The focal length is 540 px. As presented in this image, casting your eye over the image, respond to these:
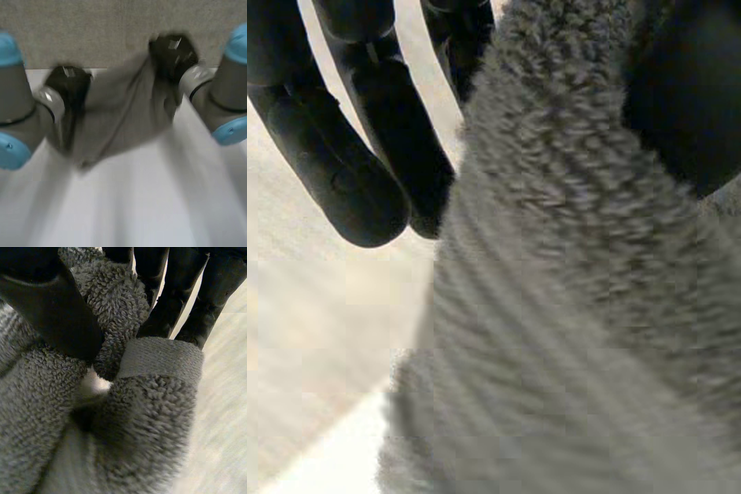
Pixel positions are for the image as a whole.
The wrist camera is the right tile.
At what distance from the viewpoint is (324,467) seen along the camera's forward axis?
564mm

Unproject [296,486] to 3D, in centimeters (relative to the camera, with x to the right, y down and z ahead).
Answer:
(-20.6, 25.0, 57.1)

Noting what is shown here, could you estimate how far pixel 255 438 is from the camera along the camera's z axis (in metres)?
0.601

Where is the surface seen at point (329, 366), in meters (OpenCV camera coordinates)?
(-0.184, 0.134, 0.619)

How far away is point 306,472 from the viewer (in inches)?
22.91

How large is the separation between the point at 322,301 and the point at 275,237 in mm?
85

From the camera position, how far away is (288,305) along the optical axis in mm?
595

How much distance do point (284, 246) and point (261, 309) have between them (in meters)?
0.072

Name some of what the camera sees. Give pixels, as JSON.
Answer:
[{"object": "towel", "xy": [631, 390]}]

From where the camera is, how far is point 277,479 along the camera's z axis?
1.996ft

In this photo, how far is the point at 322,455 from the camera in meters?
0.589

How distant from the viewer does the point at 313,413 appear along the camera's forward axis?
619mm

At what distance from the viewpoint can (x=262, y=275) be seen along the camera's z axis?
1.909ft
